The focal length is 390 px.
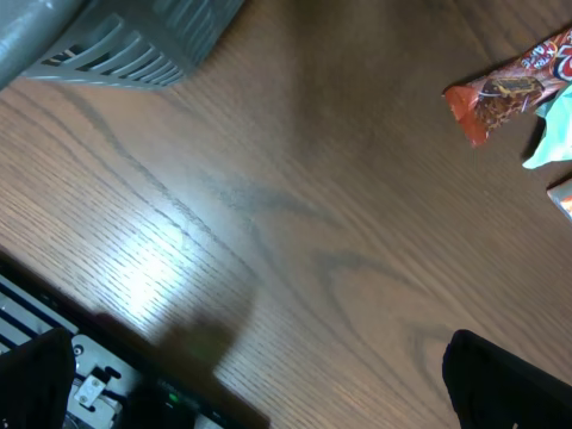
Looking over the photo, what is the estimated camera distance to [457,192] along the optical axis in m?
0.342

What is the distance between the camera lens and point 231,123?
12.59 inches

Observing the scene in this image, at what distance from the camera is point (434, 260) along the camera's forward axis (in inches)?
13.81

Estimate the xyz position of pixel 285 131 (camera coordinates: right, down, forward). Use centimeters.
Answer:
(-0.1, -6.9, 32.4)

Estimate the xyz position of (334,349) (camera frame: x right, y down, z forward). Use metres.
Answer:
(0.044, 0.124, 0.359)

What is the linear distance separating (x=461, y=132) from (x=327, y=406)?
275 millimetres

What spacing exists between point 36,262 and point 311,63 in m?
0.295

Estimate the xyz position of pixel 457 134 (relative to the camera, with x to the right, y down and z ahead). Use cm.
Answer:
(14.2, -6.7, 33.3)

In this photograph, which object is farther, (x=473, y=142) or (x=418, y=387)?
(x=418, y=387)

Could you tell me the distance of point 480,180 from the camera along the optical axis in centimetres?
34.1

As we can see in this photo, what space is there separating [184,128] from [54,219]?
141 mm

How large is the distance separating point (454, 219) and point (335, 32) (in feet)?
0.614

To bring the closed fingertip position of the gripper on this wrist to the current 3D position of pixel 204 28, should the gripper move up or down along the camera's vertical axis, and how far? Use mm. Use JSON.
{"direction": "up", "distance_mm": 134}

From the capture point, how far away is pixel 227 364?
1.166 feet

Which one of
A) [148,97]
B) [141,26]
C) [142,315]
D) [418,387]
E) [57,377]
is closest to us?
[57,377]

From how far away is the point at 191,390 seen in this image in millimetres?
355

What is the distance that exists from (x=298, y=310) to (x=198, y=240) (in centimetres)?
11.0

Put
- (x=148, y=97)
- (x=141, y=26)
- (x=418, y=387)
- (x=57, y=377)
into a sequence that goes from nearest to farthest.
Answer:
(x=57, y=377), (x=141, y=26), (x=148, y=97), (x=418, y=387)

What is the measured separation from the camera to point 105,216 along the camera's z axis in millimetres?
326

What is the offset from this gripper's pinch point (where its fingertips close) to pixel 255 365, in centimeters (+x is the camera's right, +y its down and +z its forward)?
(-2.1, 10.6, 26.3)

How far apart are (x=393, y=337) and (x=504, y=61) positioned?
0.829ft

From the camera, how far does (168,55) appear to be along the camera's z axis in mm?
183

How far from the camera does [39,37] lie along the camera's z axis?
7.4 centimetres

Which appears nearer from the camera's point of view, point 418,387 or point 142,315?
point 142,315

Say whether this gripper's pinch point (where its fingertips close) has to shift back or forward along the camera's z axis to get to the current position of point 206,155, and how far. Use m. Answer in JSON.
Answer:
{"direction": "forward", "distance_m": 0.228}

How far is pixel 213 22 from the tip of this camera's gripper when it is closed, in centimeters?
18.9

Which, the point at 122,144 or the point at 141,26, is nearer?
the point at 141,26
